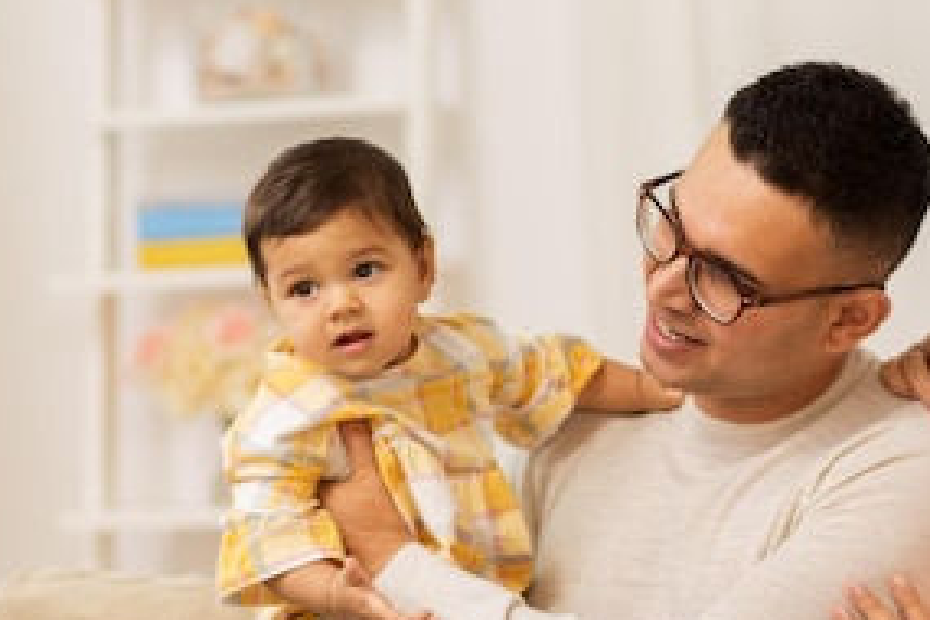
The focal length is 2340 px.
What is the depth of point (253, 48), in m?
4.078
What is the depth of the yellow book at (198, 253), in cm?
410.5
